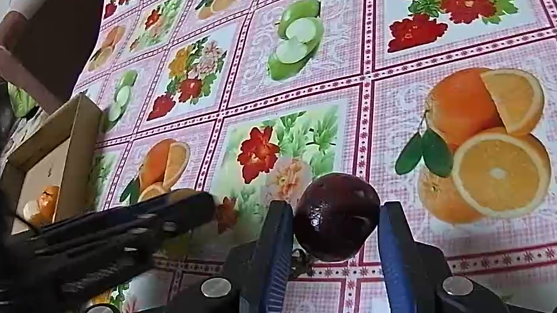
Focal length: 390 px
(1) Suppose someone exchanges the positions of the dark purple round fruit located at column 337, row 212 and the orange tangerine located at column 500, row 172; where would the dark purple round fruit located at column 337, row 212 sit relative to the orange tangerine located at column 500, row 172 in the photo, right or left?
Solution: Right
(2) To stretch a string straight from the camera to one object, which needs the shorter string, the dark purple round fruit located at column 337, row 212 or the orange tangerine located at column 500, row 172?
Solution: The dark purple round fruit
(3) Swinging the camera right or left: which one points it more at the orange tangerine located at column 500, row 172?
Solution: Right
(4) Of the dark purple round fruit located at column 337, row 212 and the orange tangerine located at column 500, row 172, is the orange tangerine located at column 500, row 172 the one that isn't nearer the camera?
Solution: Yes
